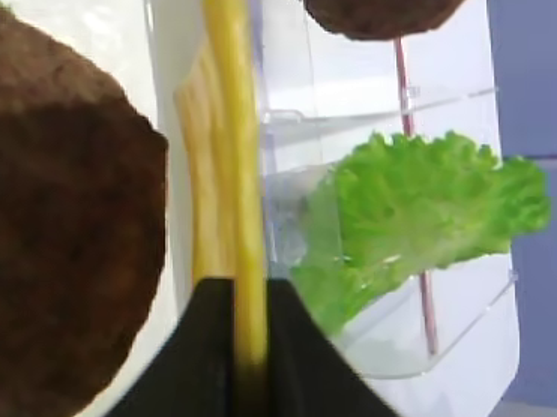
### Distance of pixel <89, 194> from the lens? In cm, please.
About 16.4cm

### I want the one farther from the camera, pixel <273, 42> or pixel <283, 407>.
Pixel <273, 42>

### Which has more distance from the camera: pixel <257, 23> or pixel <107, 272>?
Pixel <257, 23>

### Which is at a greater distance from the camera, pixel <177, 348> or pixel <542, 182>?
Pixel <542, 182>

